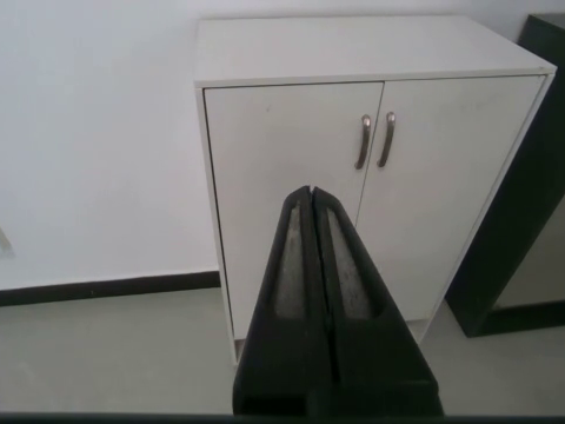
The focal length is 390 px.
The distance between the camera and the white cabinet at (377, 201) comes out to 0.651 meters.
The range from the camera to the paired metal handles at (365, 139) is 0.549 meters.
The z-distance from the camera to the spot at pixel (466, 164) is 0.631 meters.
